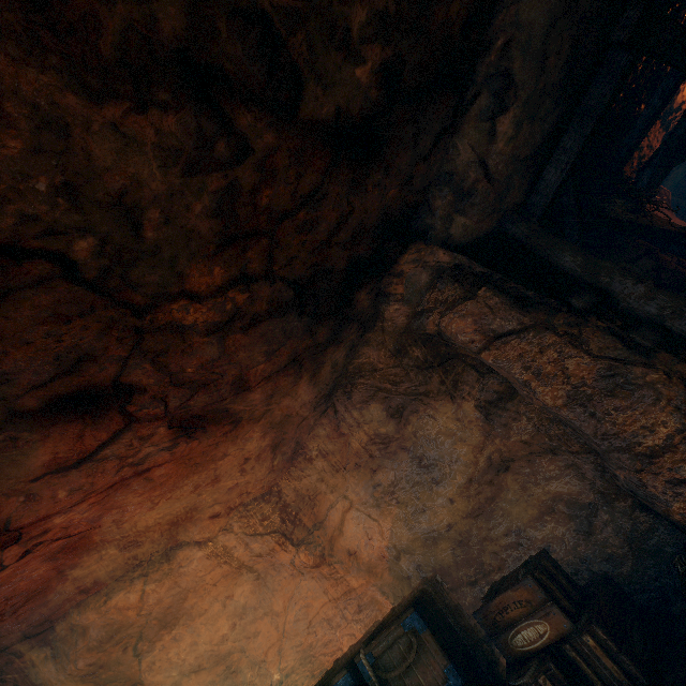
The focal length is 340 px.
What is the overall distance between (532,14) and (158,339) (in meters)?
4.70

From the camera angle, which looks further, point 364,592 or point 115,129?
point 364,592

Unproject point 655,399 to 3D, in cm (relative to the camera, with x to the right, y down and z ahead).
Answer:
(317, 57, 348)

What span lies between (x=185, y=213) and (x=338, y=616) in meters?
8.36

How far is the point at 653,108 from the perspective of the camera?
4.79 meters

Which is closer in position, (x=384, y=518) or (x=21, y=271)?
(x=21, y=271)

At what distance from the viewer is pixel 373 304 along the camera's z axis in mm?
5590

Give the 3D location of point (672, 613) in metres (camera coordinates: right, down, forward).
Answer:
(3.82, 3.14, 3.97)

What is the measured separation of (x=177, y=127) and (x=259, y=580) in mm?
8705

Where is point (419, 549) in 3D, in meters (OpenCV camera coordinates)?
(1.48, 3.98, 6.62)

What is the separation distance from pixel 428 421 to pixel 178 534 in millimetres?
5309

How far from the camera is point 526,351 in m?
4.28

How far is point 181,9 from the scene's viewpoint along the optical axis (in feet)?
6.61

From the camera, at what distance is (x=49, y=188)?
6.87 ft

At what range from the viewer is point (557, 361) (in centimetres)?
404

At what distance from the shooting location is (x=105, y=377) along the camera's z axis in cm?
326

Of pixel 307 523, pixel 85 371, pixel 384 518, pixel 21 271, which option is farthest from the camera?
pixel 307 523

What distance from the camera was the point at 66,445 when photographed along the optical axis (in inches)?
137

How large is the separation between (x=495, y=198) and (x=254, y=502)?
703 cm

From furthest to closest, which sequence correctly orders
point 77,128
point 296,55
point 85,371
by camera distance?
point 85,371 > point 296,55 > point 77,128

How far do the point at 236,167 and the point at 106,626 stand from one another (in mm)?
8297

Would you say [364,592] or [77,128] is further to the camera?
[364,592]

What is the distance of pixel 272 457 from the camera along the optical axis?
6531mm
